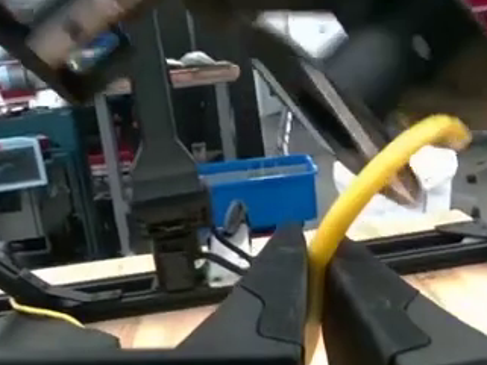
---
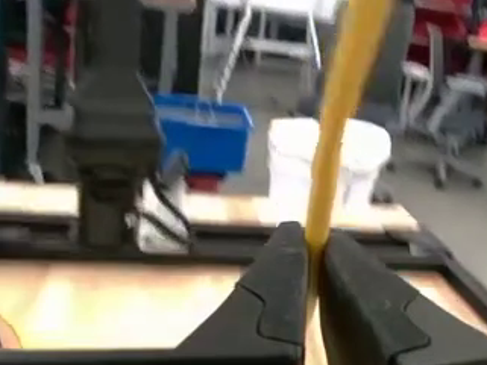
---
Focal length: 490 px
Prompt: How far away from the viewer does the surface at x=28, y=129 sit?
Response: 229.9 cm.

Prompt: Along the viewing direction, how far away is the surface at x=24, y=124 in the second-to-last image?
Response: 226.4 cm.

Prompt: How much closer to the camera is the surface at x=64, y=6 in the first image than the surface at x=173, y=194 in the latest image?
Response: 44.2 cm.

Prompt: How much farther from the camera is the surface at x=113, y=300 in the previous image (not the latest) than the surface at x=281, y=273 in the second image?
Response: 46.6 cm.

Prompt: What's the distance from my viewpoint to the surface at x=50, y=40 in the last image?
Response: 264.8 cm.

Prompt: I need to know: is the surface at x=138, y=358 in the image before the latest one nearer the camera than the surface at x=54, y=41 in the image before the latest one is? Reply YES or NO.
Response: YES.

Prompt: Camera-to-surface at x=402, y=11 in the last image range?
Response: 272.5 cm.

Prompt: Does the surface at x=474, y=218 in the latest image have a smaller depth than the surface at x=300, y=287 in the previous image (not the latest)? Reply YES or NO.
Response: NO.

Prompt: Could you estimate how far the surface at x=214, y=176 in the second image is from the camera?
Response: 191.8 cm.

